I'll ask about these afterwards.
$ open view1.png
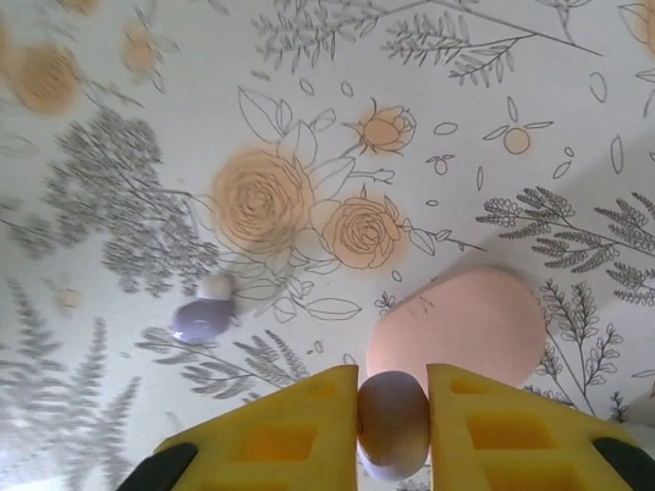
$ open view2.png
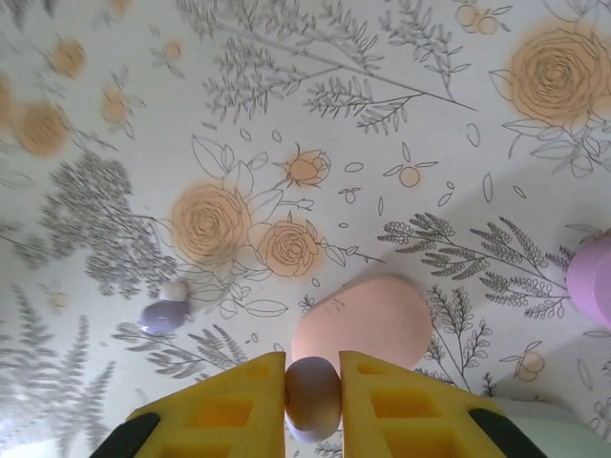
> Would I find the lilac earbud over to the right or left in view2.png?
left
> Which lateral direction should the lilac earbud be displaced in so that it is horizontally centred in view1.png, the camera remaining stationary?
right
